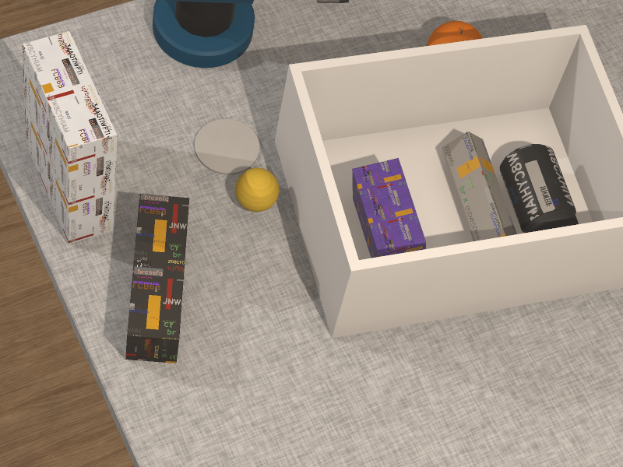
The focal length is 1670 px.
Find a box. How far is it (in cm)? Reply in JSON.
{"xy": [157, 279], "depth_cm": 202.0}
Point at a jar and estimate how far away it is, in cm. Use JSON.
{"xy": [537, 188], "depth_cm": 214.5}
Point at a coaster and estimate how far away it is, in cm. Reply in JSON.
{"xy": [227, 146], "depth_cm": 220.4}
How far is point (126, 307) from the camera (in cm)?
206.9
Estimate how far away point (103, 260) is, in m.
2.099
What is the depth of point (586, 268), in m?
2.092
